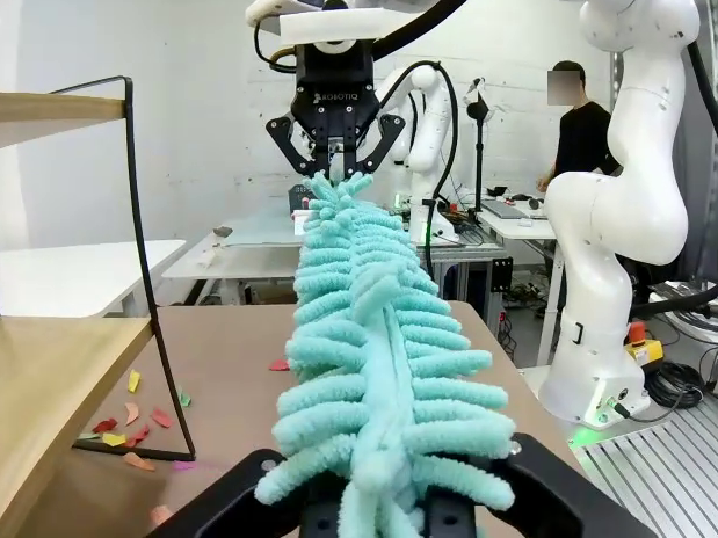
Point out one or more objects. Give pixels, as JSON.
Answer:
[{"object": "duster", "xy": [372, 372]}]

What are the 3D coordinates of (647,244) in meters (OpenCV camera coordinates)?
(0.373, -0.036, 0.454)

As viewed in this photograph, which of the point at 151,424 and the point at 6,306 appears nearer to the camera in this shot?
the point at 151,424

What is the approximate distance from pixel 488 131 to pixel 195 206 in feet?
7.999

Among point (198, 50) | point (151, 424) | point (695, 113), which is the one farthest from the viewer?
point (198, 50)

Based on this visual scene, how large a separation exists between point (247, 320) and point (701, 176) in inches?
118.55

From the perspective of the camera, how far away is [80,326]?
0.306m

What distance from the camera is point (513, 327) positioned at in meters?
2.456

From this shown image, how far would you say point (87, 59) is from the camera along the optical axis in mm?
1644

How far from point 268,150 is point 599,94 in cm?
293.0

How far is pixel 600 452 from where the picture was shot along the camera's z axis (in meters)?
0.508

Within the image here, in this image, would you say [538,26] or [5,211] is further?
[538,26]

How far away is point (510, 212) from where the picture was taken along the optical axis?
6.494 ft

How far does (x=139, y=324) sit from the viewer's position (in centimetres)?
31.1

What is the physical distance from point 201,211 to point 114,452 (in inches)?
120.48

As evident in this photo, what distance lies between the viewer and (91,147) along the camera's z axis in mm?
1818

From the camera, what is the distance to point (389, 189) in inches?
103.50

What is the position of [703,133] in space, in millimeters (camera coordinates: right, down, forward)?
(2329, -954, 2054)
